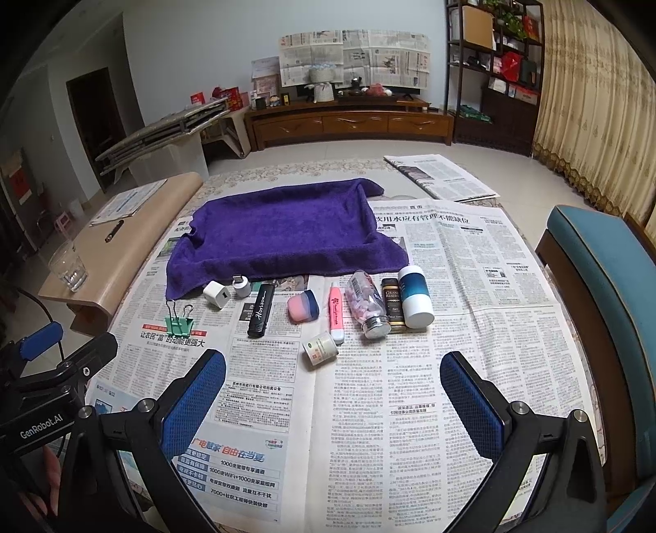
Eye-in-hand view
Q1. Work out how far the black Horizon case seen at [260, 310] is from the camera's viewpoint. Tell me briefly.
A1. 315 millimeters.

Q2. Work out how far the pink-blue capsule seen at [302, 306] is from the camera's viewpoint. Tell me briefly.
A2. 306 millimeters.

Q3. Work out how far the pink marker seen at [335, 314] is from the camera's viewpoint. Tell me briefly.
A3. 304 millimeters.

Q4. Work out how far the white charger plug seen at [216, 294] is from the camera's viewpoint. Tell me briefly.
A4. 320 millimeters.

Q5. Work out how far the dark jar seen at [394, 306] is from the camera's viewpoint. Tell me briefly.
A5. 306 millimeters.

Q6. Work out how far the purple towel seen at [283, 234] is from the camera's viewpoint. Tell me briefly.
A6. 427 millimeters.

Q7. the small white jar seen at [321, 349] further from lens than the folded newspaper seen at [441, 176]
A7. no

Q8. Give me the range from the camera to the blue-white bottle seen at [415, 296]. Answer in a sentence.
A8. The blue-white bottle seen at [415, 296] sits about 284 millimeters away.

